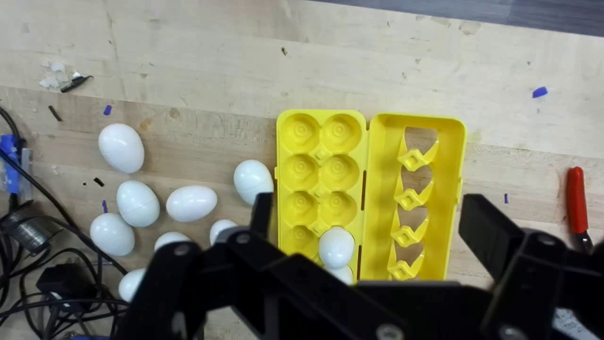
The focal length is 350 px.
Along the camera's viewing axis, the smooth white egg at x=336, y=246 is 41.5 cm out.
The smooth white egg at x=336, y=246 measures 4.3 cm across.
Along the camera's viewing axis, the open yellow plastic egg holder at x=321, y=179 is 41.8 cm out.
